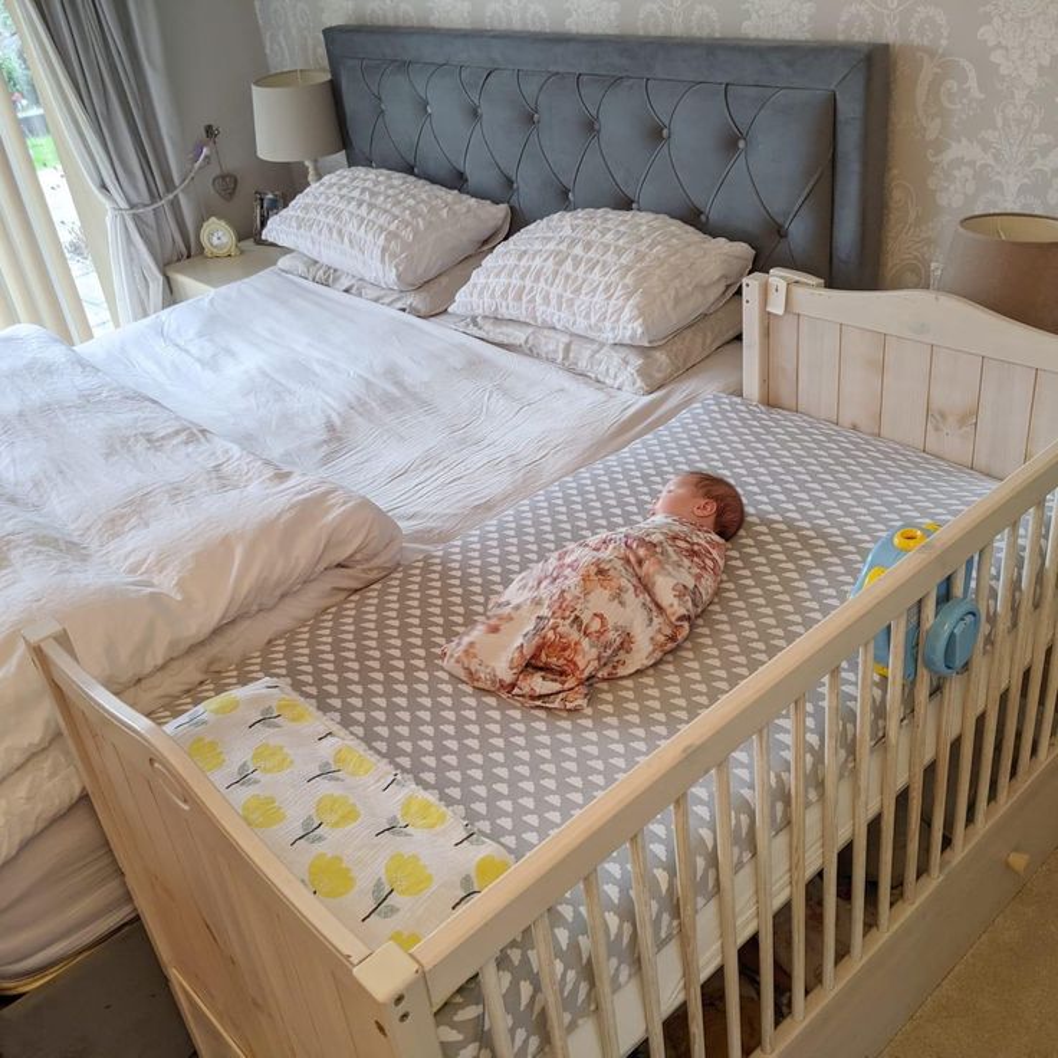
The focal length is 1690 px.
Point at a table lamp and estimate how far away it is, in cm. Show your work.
Pixel: (296, 118)
Edges: (282, 71), (314, 183)
Span in the image = sqrt((314 - 282)^2 + (183 - 71)^2) = 116 px
Real span: about 33.4 cm
Distance = focal length * real span / span in the image = 1690 * 33.4 / 116 = 486.6 cm
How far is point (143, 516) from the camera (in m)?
3.23
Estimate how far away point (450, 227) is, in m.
4.36
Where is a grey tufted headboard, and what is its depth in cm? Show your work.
Pixel: (634, 130)
Edges: (337, 86), (884, 164)
Span in the image = sqrt((884 - 337)^2 + (164 - 86)^2) = 553 px
Real span: about 128.8 cm
Distance = focal length * real span / span in the image = 1690 * 128.8 / 553 = 393.6 cm
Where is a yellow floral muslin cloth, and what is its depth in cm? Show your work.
Pixel: (338, 812)
Edges: (197, 706), (462, 904)
Span in the image = sqrt((462 - 197)^2 + (904 - 706)^2) = 331 px
Real span: about 52.0 cm
Distance = focal length * real span / span in the image = 1690 * 52.0 / 331 = 265.5 cm
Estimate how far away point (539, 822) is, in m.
2.70
